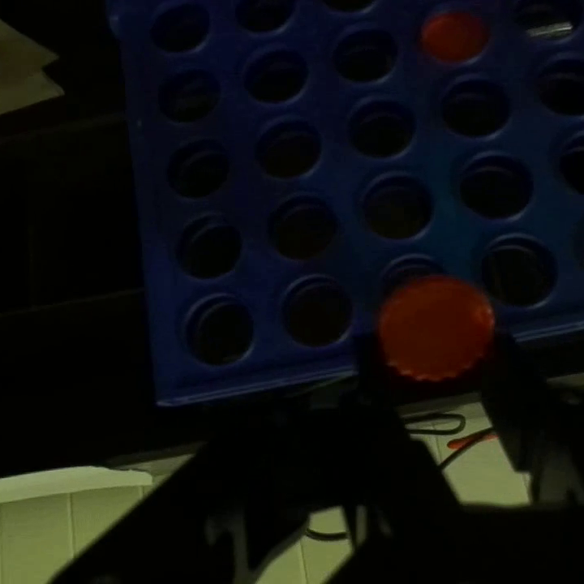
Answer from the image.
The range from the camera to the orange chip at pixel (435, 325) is 15.3 cm.
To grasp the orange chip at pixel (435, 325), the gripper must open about 3.0 cm.
